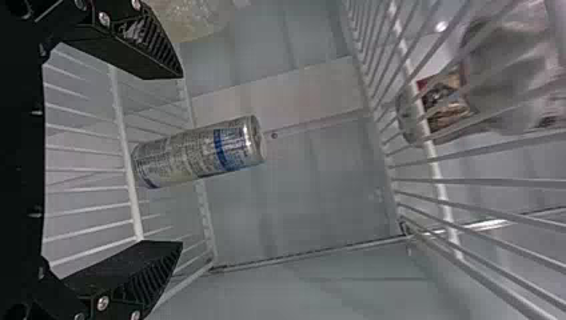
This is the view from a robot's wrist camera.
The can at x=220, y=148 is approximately 1.9 in in width.
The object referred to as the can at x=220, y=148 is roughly 5.3 in long.
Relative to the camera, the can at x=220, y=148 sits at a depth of 11.1 in.
